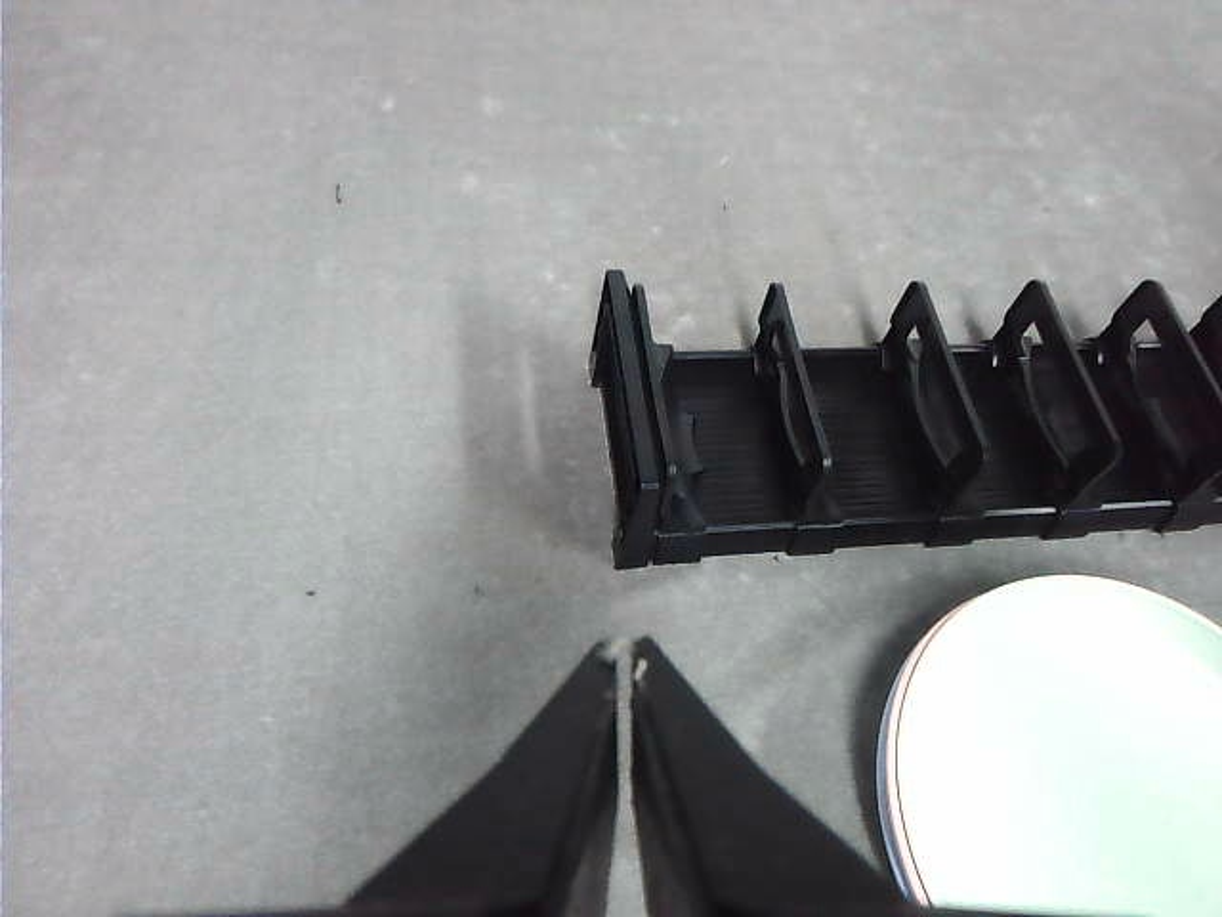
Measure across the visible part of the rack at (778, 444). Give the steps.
True size ≈ 12.5 cm
Edge pixels: (905, 291), (905, 541)
Apparent size = 541 - 291 = 250 px
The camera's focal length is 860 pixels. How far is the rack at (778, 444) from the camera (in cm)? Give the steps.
Distance from the camera = focal length * true size / apparent size = 860 * 12.5 / 250 = 43.0 cm
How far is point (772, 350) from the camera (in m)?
0.442
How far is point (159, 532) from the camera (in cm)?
39.2
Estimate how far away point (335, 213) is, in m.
0.502
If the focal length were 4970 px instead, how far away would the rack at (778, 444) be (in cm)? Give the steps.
Distance from the camera = focal length * true size / apparent size = 4970 * 12.5 / 250 = 248.5 cm
